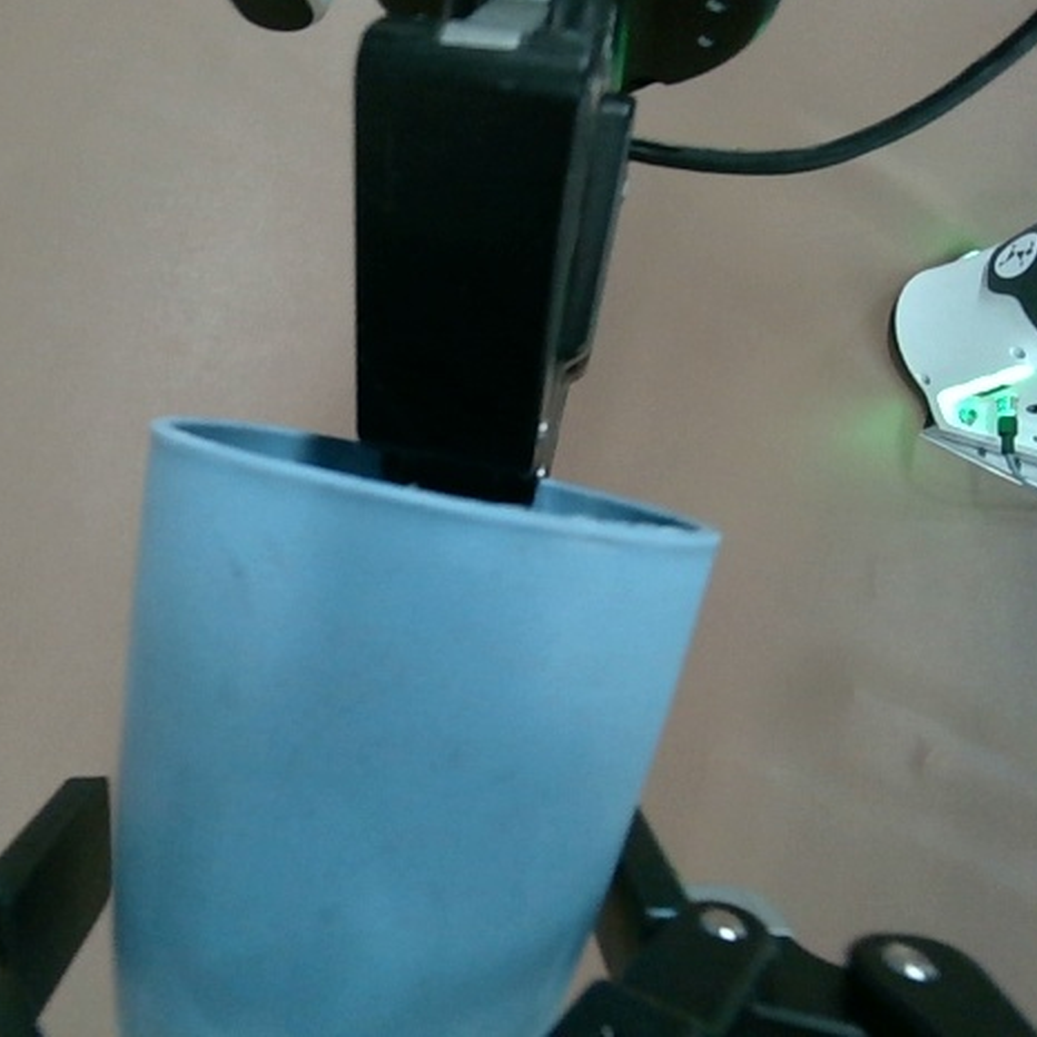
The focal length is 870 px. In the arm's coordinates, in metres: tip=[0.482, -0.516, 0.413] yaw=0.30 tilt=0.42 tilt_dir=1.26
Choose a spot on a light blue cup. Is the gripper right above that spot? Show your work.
Light blue cup: pixel (392, 748)
Going straight down, the gripper lands at: (344, 838)
Offset right in the image: about -0.010 m (as if seen from straight overhead; perspective puts the point's pixel right of the landing spot)
Offset up in the image: about 0.018 m
Image right, in the arm's axes = (cos(yaw), sin(yaw)) = (cos(0.30), sin(0.30)) = (0.955, 0.296)
Image up, in the arm's axes = (-sin(yaw), cos(yaw)) = (-0.296, 0.955)
Move = offset right * image right + offset up * image up = -0.010 * (0.955, 0.296) + 0.018 * (-0.296, 0.955) = (-0.015, 0.014) m
New position = tip + move = (0.482, -0.516) + (-0.015, 0.014) = (0.467, -0.502) m
Length of the move = sqrt((-0.015)^2 + 0.014^2) = 0.021 m
Lined up (within 0.02 m)? 0.021 >= 0.02, so no
